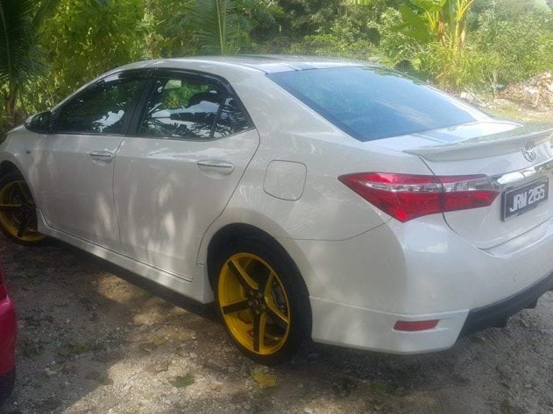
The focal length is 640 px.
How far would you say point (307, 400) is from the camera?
128 inches

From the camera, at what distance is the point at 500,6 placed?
2823 cm

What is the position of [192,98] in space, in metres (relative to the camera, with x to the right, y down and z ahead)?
(-0.51, -0.66, 3.86)

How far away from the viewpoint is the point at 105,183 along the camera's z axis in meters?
4.18

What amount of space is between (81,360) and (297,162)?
5.60 feet

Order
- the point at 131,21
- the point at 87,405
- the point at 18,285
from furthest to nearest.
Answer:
the point at 131,21
the point at 18,285
the point at 87,405

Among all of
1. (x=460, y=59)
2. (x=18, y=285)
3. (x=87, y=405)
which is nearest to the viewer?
(x=87, y=405)

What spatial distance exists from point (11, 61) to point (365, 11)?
64.7 ft

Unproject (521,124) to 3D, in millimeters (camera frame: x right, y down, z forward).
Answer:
(1416, -476, 3699)

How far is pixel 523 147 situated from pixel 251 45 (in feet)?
27.8

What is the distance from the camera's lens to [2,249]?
5361 mm

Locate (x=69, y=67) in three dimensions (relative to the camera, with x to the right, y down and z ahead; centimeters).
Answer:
(-263, -177, 802)

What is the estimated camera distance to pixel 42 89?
27.0 ft

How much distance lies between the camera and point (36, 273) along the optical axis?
4.88 metres

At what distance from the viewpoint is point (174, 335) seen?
3.92 metres

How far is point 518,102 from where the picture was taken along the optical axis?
15126 millimetres

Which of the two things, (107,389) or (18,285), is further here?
(18,285)

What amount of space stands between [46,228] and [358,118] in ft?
9.14

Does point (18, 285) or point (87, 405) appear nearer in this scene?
point (87, 405)

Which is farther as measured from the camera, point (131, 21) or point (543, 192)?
point (131, 21)

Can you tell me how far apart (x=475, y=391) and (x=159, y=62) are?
9.20ft

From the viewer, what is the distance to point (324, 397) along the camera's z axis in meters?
3.28

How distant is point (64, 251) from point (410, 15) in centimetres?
1008
